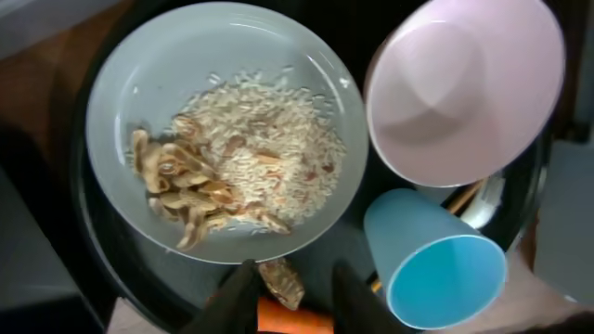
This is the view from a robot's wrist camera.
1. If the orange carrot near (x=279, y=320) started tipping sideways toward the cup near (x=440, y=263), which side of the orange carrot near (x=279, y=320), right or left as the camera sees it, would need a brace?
right
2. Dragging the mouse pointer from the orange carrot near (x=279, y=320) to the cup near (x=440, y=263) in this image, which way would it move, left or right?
right
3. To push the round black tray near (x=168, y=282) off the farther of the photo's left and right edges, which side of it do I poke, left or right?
left
